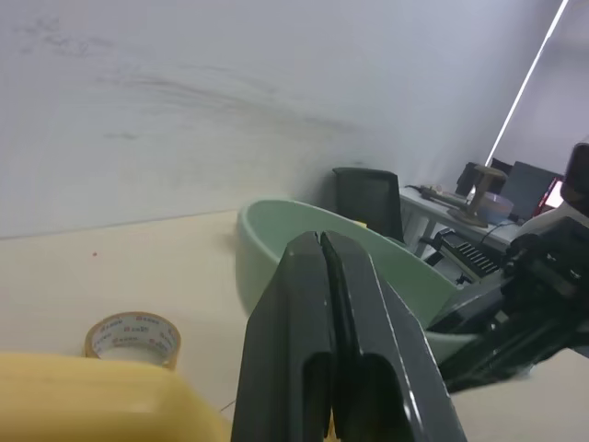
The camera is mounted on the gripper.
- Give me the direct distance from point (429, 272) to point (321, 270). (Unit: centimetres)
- 20 cm.
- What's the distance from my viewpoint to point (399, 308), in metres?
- 0.07 m.
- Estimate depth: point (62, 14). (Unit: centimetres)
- 40 cm.
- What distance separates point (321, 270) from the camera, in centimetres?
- 7 cm.
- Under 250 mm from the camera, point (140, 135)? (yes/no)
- No.
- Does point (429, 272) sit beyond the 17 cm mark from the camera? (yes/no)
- Yes.
